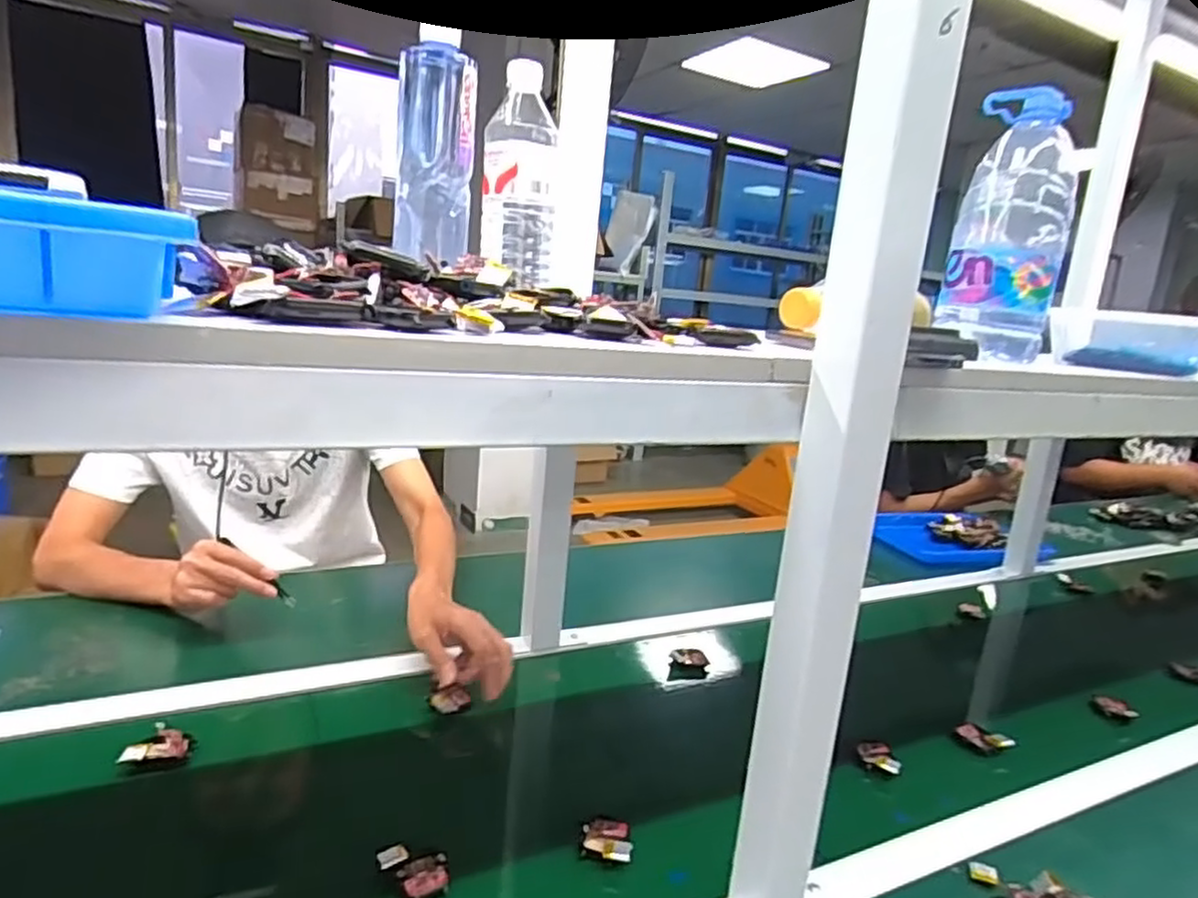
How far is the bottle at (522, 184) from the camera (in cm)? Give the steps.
Edge pixels: (528, 58), (517, 281)
True size ≈ 20.9 cm
Size in pixels = sqrt((528 - 517)^2 + (281 - 58)^2) = 223 px
Focal length ≈ 720 px
Distance = focal length * true size / size in pixels = 720 * 20.9 / 223 = 67.5 cm
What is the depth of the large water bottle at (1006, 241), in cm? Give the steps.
Edge pixels: (1046, 84), (983, 355)
True size ≈ 26.6 cm
Size in pixels = sqrt((1046 - 983)^2 + (355 - 84)^2) = 278 px
Distance = focal length * true size / size in pixels = 720 * 26.6 / 278 = 68.9 cm
